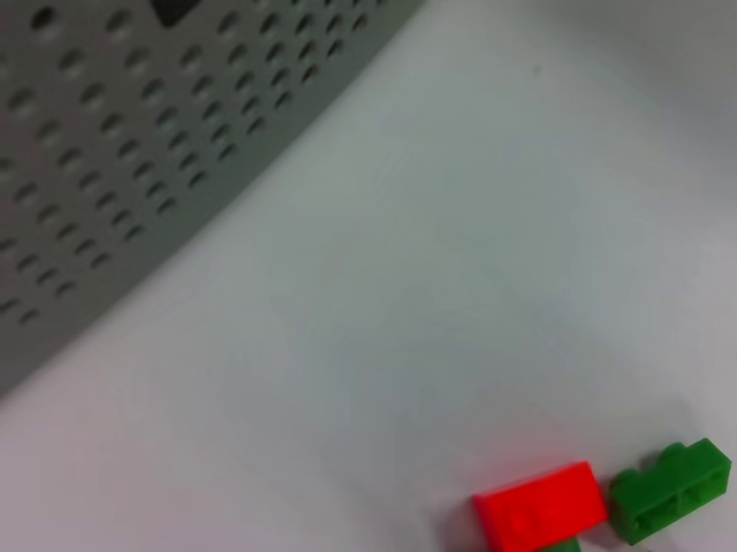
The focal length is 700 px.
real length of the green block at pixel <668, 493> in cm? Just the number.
3.4
